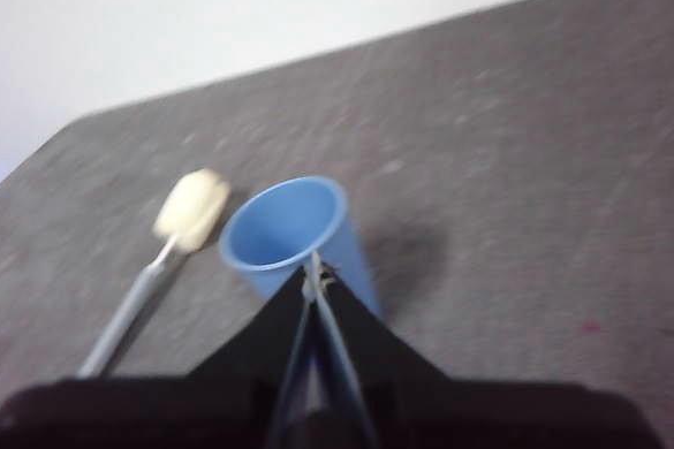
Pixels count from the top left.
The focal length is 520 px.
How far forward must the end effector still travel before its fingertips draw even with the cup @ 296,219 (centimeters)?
It's 21.5 cm.
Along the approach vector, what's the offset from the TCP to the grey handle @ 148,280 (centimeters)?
The grey handle @ 148,280 is 29.5 cm ahead.
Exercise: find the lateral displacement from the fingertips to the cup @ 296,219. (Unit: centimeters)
Estimate: 1.2 cm left.
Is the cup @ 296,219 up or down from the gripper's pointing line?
It's down in the gripper's frame.
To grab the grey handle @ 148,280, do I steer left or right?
My answer: left.
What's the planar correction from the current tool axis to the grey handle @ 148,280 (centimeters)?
Shift 15.2 cm left and 18.8 cm down.
